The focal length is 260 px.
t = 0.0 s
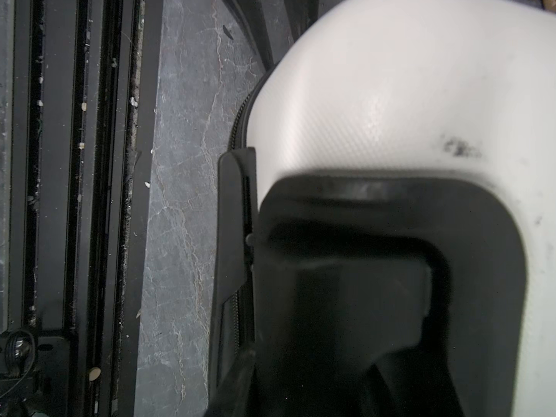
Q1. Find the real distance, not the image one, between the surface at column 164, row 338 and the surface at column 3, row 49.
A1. 10.7 in

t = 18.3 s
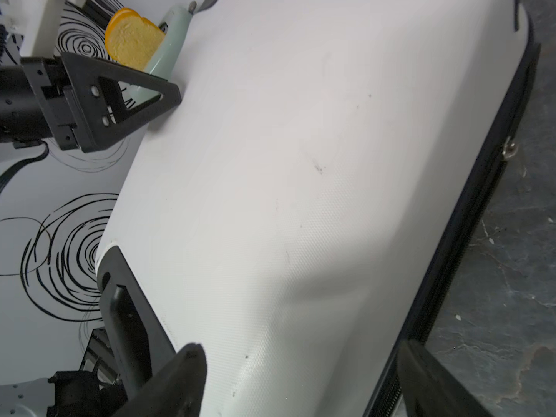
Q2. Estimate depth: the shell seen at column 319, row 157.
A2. 4.9 in

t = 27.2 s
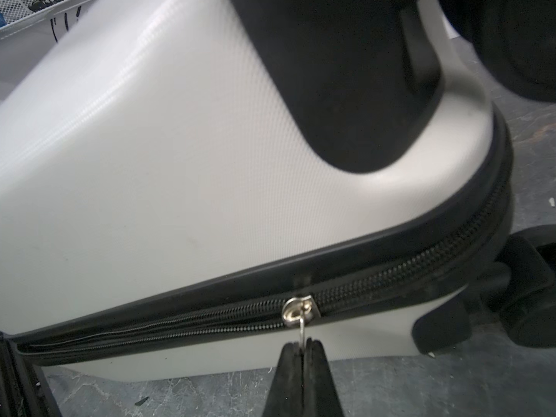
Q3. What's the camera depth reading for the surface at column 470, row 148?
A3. 2.6 in

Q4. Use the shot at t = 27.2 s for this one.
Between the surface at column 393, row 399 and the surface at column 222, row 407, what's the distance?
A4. 5.4 in

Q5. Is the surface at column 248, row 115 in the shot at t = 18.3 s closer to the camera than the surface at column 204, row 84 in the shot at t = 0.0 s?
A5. yes

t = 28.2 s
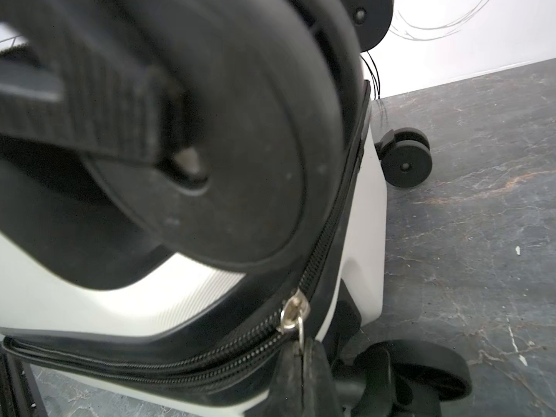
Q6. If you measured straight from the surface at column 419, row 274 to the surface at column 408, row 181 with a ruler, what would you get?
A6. 5.0 in

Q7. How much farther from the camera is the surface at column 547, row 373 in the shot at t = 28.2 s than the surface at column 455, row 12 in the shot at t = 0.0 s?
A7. 3.5 in

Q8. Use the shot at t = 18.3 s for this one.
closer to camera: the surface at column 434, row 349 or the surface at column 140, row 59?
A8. the surface at column 434, row 349

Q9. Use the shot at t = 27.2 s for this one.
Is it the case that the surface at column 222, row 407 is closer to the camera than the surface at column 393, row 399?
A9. no

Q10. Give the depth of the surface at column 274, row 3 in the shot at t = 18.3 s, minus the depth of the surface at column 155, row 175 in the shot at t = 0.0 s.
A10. -3.0 in

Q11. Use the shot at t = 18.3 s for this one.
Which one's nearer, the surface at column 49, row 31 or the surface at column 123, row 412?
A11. the surface at column 123, row 412

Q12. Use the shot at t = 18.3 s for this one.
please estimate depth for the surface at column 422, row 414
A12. 3.1 in

